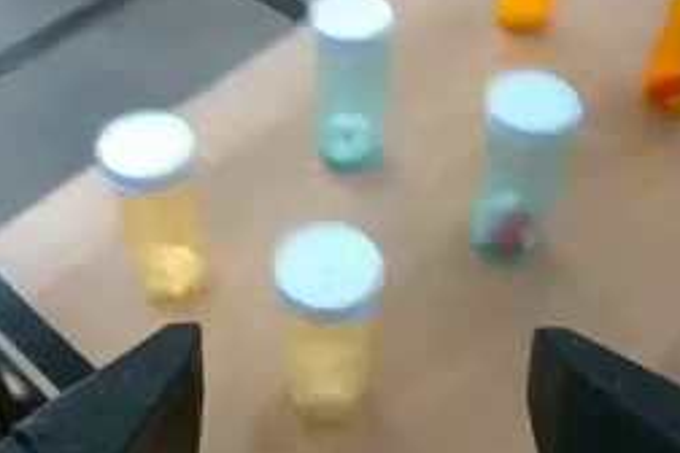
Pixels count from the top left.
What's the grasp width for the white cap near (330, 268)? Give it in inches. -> Roughly 1.0 inches.
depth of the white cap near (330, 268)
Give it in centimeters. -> Around 21.2 centimeters.
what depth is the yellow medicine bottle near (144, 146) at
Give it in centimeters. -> Roughly 24.0 centimeters from the viewpoint.
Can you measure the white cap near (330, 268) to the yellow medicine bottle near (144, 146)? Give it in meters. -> Looks like 0.066 meters.
